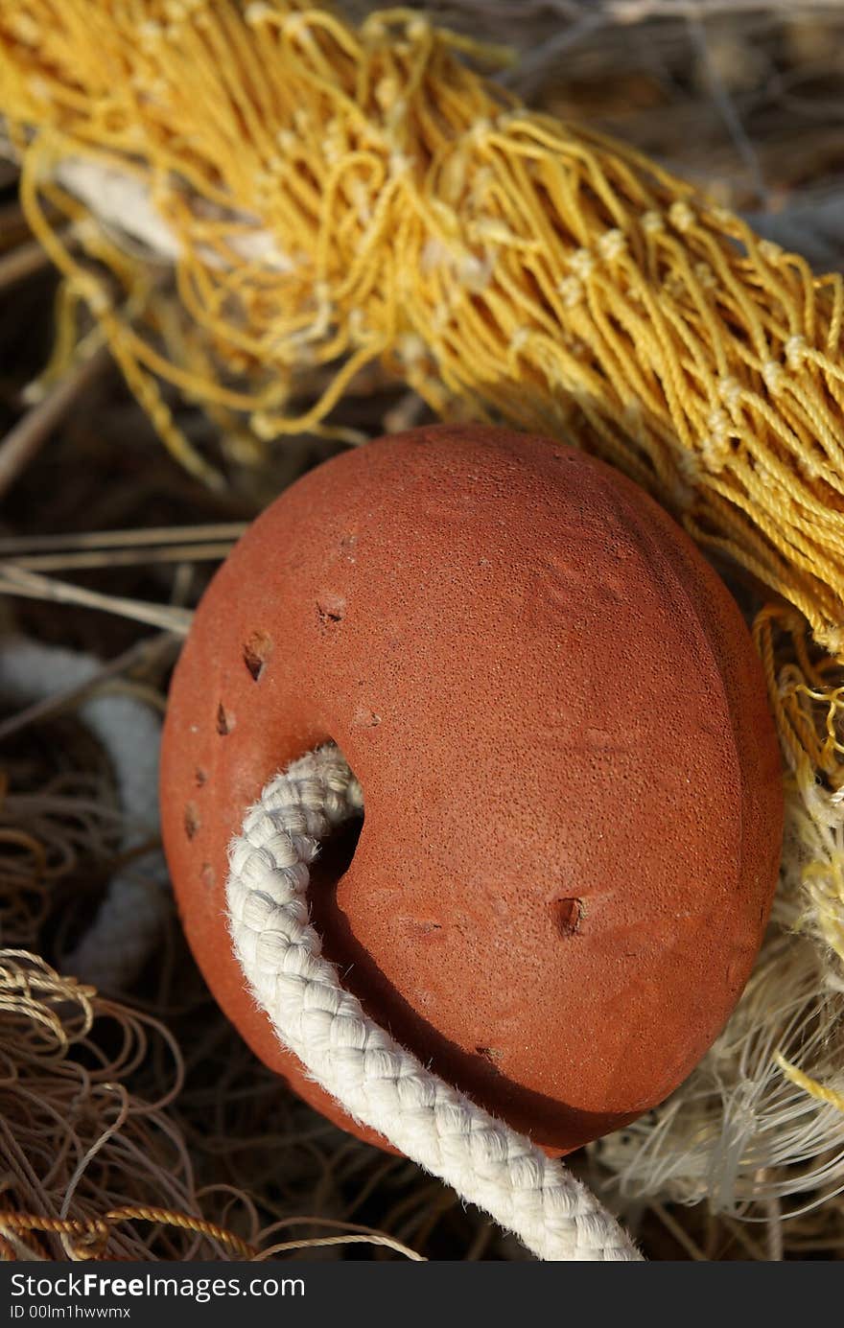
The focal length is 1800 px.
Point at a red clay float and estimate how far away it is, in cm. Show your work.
Position in the image: (491, 766)
Endpoints: (352, 453), (640, 1111)
Apparent size = √((640 - 352)² + (1111 - 453)²) = 718 px
Physical size ≈ 10.1 cm
Depth = focal length · physical size / apparent size = 1800 · 10.1 / 718 = 25.3 cm
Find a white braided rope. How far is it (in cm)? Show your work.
Position in the image: (365, 1044)
Endpoints: (242, 833), (557, 1259)
Apparent size = √((557 - 242)² + (1259 - 833)²) = 530 px
Physical size ≈ 7.3 cm
Depth = focal length · physical size / apparent size = 1800 · 7.3 / 530 = 24.8 cm
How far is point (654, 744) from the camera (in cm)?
24.9
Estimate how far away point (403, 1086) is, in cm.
24.6
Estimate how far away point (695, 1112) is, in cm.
29.4
